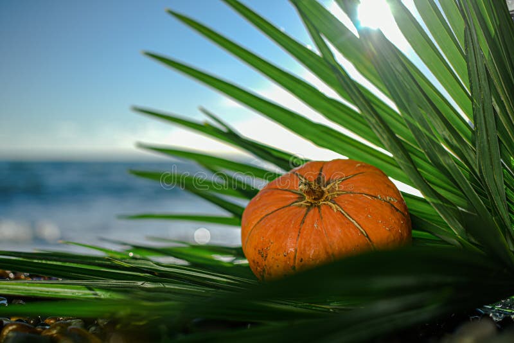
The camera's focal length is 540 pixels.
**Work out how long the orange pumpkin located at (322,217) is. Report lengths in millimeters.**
I'd put the orange pumpkin located at (322,217) at 123 mm.

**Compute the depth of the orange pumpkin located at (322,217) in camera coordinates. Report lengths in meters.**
The orange pumpkin located at (322,217) sits about 0.405 m away.

